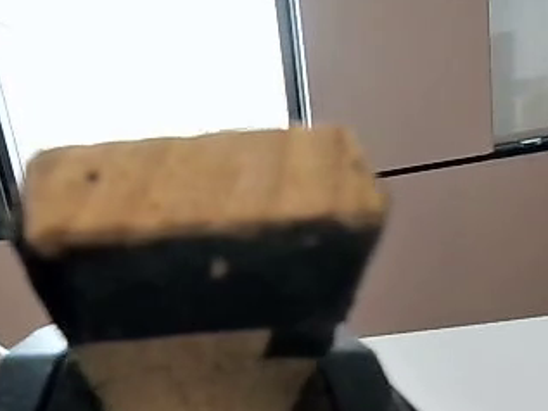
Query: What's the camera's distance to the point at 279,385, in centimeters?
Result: Approximately 7.0 centimeters.
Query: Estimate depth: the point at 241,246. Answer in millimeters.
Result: Its depth is about 56 millimeters.
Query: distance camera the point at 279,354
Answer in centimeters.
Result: Somewhere near 6.5 centimeters.
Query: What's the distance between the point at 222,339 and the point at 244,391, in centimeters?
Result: roughly 1.3 centimeters
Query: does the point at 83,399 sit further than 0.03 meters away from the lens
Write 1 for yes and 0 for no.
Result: 1
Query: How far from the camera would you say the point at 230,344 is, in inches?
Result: The point at 230,344 sits about 2.4 inches away.
